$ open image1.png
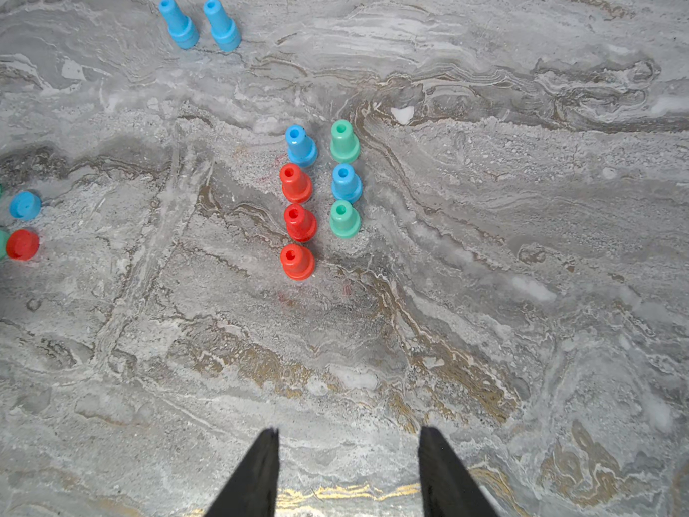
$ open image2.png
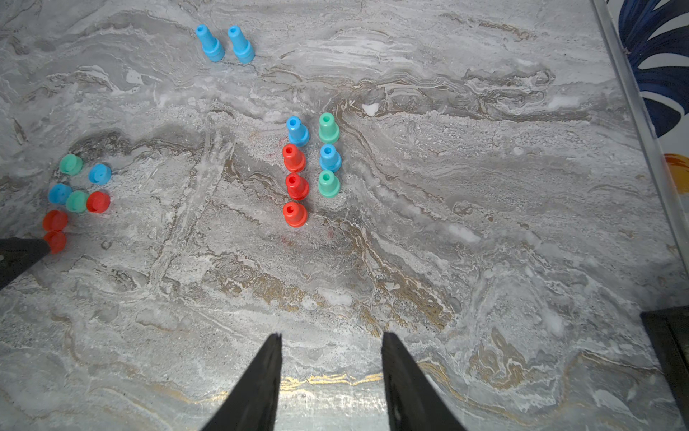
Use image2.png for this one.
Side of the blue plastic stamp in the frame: left.
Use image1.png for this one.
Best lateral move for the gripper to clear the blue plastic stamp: right.
